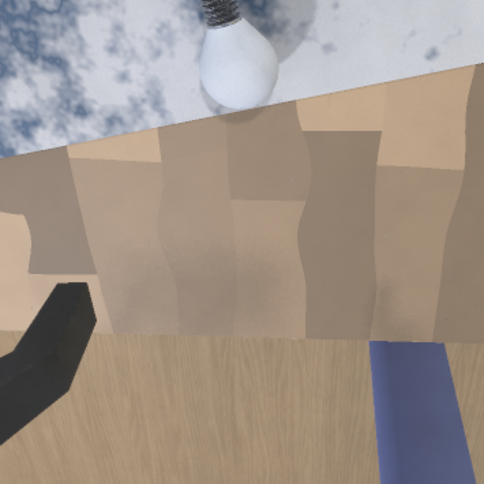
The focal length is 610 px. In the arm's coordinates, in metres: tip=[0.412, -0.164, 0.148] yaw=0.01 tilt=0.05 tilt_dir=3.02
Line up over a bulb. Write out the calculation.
Bulb: pixel (233, 51)
Going straight down, the gripper lands at: (312, 96)
Error right in the image ≈ -0.028 m
Error up in the image ≈ 0.028 m
Image right, in the arm's axes = (cos(yaw), sin(yaw)) = (cos(0.01), sin(0.01)) = (1.000, 0.010)
Image up, in the arm's axes = (-sin(yaw), cos(yaw)) = (-0.010, 1.000)
Move = error right × image right + error up × image up = -0.028 × (1.000, 0.010) + 0.028 × (-0.010, 1.000) = (-0.028, 0.028) m
New position = tip + move = (0.412, -0.164) + (-0.028, 0.028) = (0.384, -0.136) m
Length of the move = √((-0.028)² + 0.028²) = 0.040 m
Already lined up (within 0.02 m)? 0.040 ≥ 0.02, so no
